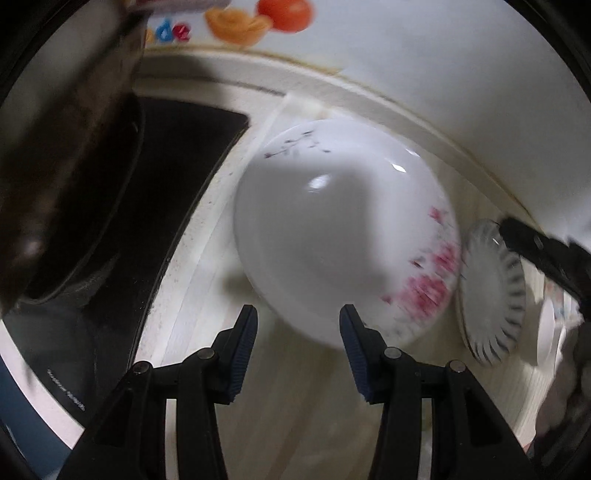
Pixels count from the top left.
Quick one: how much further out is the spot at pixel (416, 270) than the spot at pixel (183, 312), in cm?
3.1cm
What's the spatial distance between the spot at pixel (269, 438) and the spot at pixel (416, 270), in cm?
20.1cm
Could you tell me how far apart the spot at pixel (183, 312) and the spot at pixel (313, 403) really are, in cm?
12.8cm
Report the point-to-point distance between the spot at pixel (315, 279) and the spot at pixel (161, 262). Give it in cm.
12.8cm
